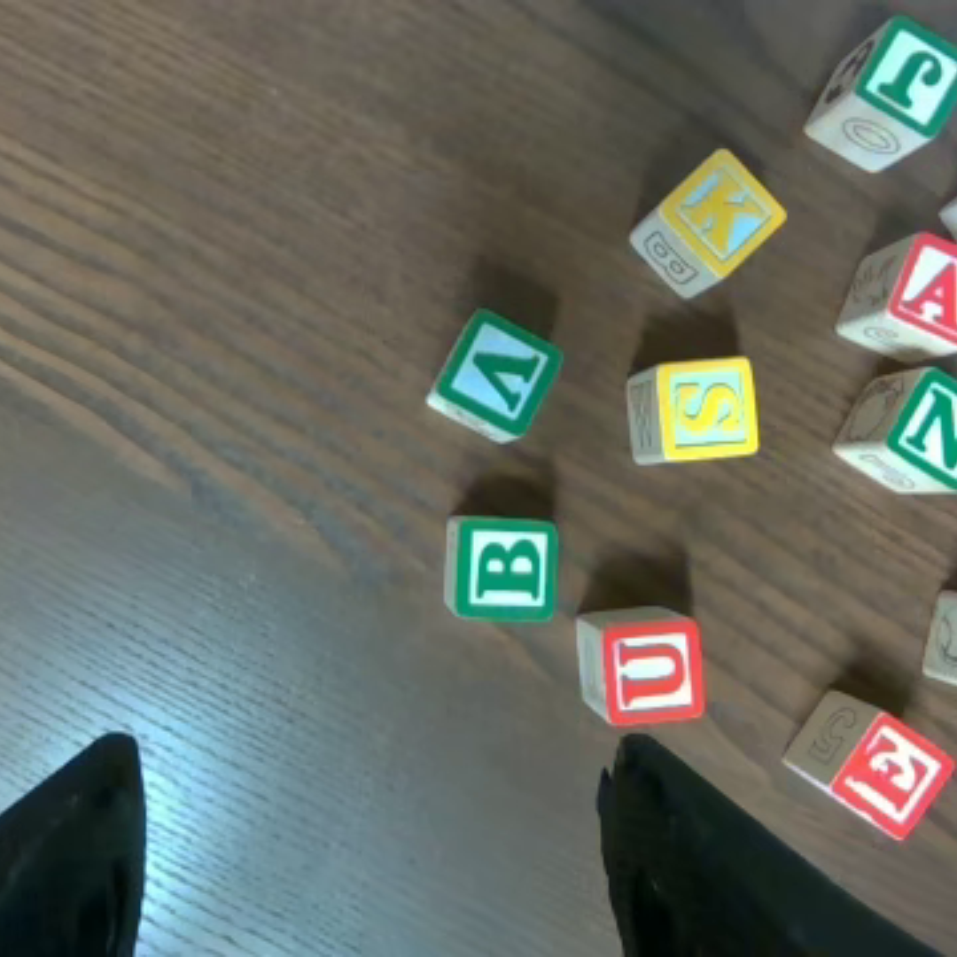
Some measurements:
The red-lettered cube located at 641,655 has a depth from the camera of 26 centimetres.
In the plane at right angles to the fingers, the tool must move to align with the yellow block located at 724,213 by 11 centimetres to the right and 3 centimetres up.
The remaining forward travel before the fingers are even with the yellow block located at 724,213 is 20 centimetres.
Compared with the jaws, the red-lettered cube located at 641,655 is off to the right.
